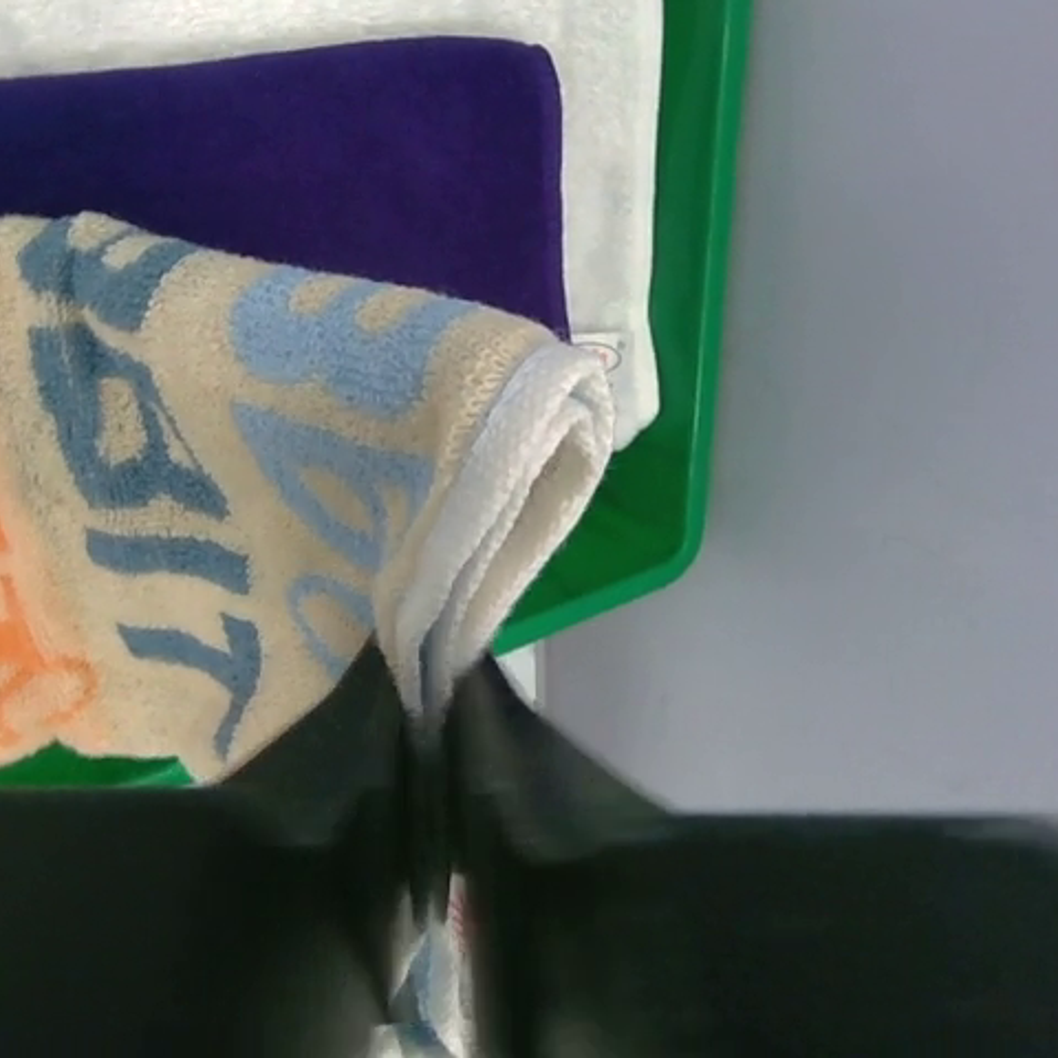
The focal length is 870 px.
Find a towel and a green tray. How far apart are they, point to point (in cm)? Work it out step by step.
Towel: pixel (93, 483), depth ≈ 16.6 cm
Green tray: pixel (635, 538), depth ≈ 33.9 cm
Offset in the image plane ≈ 14.4 cm
Depth offset = 33.9 − 16.6 = 17.3 cm
Total distance = √(offset in the image plane² + depth offset²) = √(14.4² + 17.3²) = 22.5 cm
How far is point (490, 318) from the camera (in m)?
0.115
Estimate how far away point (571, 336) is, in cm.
29.1
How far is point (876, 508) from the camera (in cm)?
27.7
